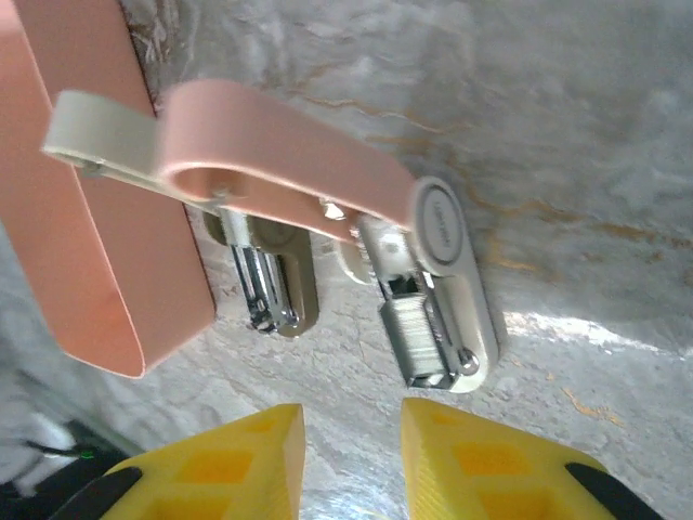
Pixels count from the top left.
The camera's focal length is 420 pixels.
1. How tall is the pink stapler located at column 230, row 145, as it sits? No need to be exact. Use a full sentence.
In this pose, the height of the pink stapler located at column 230, row 145 is 7 cm.
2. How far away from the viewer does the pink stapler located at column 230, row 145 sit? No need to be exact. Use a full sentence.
The estimated depth of the pink stapler located at column 230, row 145 from the camera is 7 cm.
